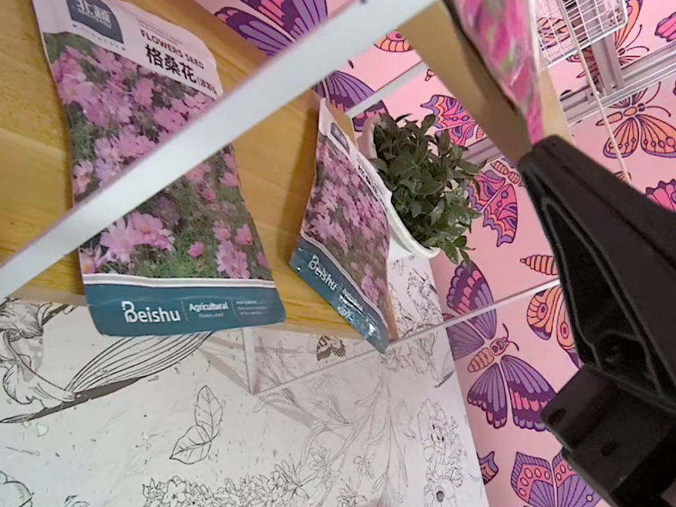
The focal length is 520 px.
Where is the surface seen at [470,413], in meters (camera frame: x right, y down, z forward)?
(0.238, 0.265, 0.892)

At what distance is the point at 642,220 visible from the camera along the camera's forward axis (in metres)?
0.132

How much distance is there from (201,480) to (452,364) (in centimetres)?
53.9

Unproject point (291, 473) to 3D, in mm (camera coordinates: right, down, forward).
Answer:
(-41, 196, 498)

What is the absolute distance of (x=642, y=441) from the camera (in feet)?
0.477

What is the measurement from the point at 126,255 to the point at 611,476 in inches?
7.87

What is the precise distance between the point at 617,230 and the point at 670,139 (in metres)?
0.800

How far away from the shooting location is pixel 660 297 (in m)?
0.127

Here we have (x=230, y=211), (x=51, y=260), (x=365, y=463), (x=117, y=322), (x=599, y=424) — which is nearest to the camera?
(x=599, y=424)

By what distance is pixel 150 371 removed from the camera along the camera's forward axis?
42.5 cm

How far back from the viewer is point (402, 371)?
731 mm

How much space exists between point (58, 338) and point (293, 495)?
241 millimetres

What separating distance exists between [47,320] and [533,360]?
709 mm

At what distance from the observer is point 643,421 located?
15.0 centimetres

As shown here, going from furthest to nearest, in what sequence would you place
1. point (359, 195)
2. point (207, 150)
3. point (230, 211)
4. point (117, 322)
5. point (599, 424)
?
point (359, 195)
point (230, 211)
point (117, 322)
point (599, 424)
point (207, 150)

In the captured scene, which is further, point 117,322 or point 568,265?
point 117,322

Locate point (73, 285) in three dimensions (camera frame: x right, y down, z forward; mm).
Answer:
(-100, 12, 218)

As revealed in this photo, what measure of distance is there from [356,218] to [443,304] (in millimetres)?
571

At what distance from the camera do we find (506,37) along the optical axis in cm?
14.6

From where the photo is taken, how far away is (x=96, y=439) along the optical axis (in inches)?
14.63

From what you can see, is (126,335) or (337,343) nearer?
(126,335)

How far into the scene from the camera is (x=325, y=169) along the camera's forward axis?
1.269 ft

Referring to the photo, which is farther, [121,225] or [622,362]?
[121,225]
